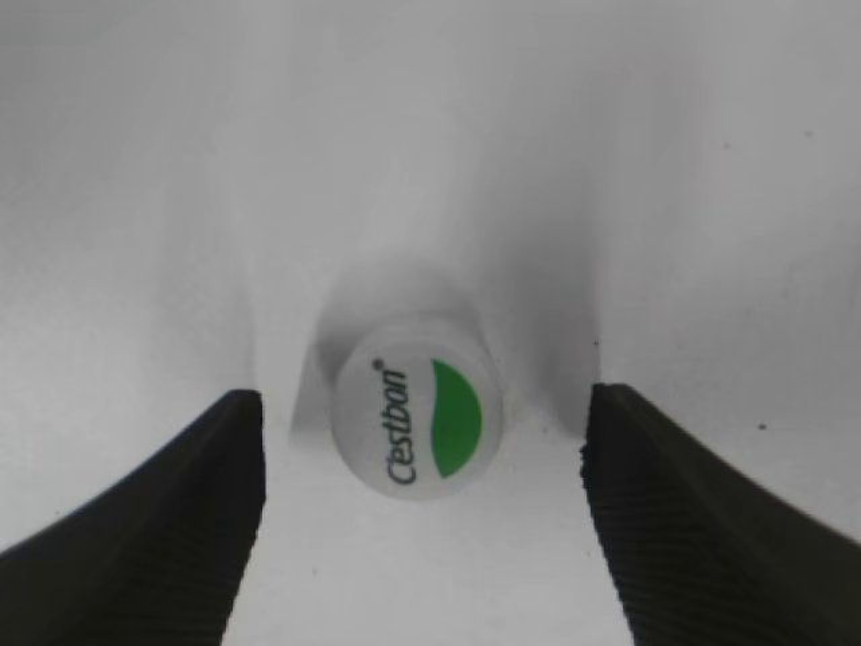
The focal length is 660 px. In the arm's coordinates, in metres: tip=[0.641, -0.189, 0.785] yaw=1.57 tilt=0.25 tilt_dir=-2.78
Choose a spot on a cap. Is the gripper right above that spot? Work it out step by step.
Cap: pixel (419, 421)
Going straight down, the gripper lands at: (427, 436)
Error right in the image ≈ -0.001 m
Error up in the image ≈ 0.008 m
Image right, in the arm's axes = (cos(yaw), sin(yaw)) = (cos(1.57), sin(1.57)) = (0.001, 1.000)
Image up, in the arm's axes = (-sin(yaw), cos(yaw)) = (-1.000, 0.001)
Move = error right * image right + error up * image up = -0.001 * (0.001, 1.000) + 0.008 * (-1.000, 0.001) = (-0.008, -0.001) m
Target = tip + move = (0.641, -0.189) + (-0.008, -0.001) = (0.633, -0.190) m
Length of the move = sqrt((-0.008)^2 + (-0.001)^2) = 0.008 m
Lined up (within 0.02 m)? 0.008 < 0.02, so yes
